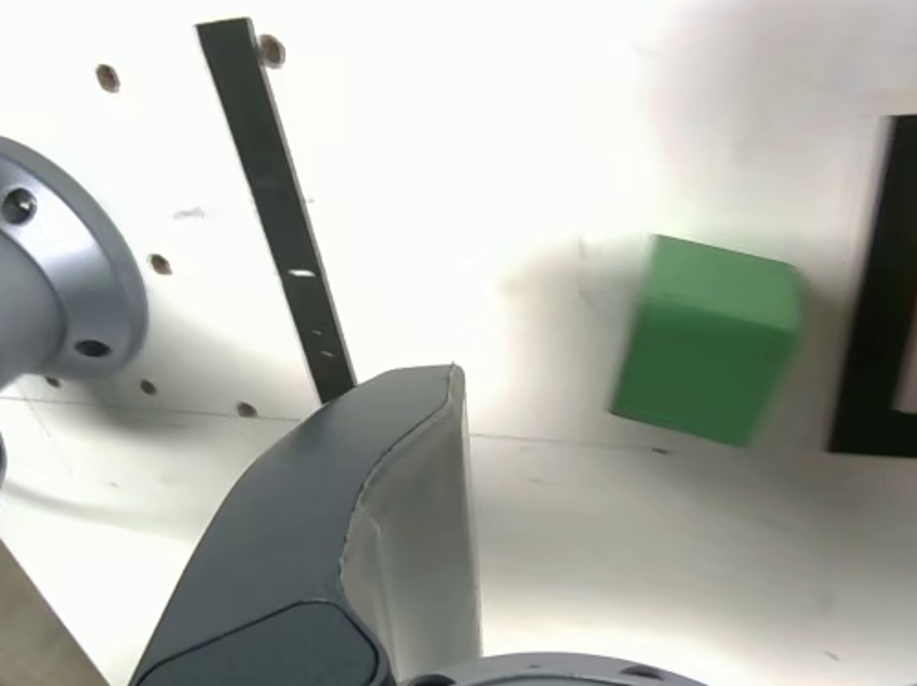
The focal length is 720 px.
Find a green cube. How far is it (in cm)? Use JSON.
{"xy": [720, 319], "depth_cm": 17.9}
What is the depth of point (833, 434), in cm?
23.3
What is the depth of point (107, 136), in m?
0.25
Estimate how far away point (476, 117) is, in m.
0.21
